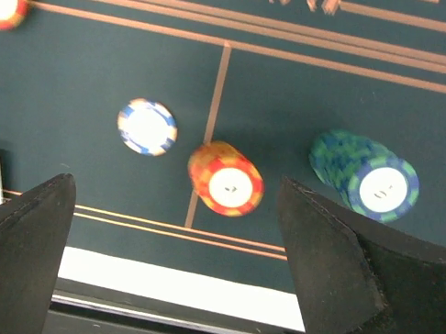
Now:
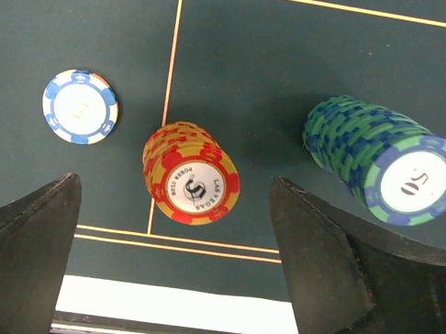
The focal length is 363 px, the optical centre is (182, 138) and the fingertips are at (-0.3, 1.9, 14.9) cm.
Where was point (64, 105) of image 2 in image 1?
[137, 126]
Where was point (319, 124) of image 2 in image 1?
[321, 148]
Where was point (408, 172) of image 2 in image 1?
[379, 183]
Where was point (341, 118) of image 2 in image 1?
[336, 144]
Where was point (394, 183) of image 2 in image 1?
[369, 189]
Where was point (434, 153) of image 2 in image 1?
[396, 169]
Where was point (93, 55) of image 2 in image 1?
[160, 91]
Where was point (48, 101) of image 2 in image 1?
[125, 121]
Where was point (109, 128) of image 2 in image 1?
[169, 144]
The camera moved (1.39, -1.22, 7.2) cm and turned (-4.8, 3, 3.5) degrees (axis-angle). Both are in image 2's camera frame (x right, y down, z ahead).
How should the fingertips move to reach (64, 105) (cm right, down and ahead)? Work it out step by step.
Same point in image 1: (137, 126)
Lens distortion: small
Corrected for the turn = (137, 126) rotated by (4.8, -3, -3.5) degrees = (116, 99)
Shift in x = 116 - 64 = 52 px
Pixels from centre = 116 - 182 = -66 px
Depth = (focal length · move right - pixels from centre · move ahead) / shift = (363 · 1.39 - (-66) · 7.2) / 52 = (504.57 - (-475.2)) / 52 = 979.77 / 52 = 18.8 cm
Right of the camera = (x - centre x) · depth / focal length = (64 - 182) · 18.8 / 363 = -6.1 cm
Down from the camera = (y - centre y) · depth / focal length = (105 - 138) · 18.8 / 363 = -1.7 cm
From the fingertips = (right, down, depth) - fingertips = (-6.1, -1.7, 18.8) - (-0.3, 1.9, 14.9) = (-5.8, -3.6, 3.9) cm
Between the fingers? no
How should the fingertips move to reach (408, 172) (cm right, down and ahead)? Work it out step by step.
Same point in image 1: (379, 183)
Lens distortion: small
Corrected for the turn = (379, 183) rotated by (4.8, -3, -3.5) degrees = (355, 140)
Shift in x = 355 - 408 = -53 px
Pixels from centre = 355 - 182 = 173 px
Depth = (focal length · move right - pixels from centre · move ahead) / shift = (363 · 1.39 - 173 · 7.2) / (-53) = (504.57 - 1245.6) / (-53) = -741.03 / (-53) = 14.0 cm
Right of the camera = (x - centre x) · depth / focal length = (408 - 182) · 14.0 / 363 = 8.7 cm
Down from the camera = (y - centre y) · depth / focal length = (172 - 138) · 14.0 / 363 = 1.3 cm
From the fingertips = (right, down, depth) - fingertips = (8.7, 1.3, 14.0) - (-0.3, 1.9, 14.9) = (9.0, -0.6, -0.9) cm
Between the fingers? no
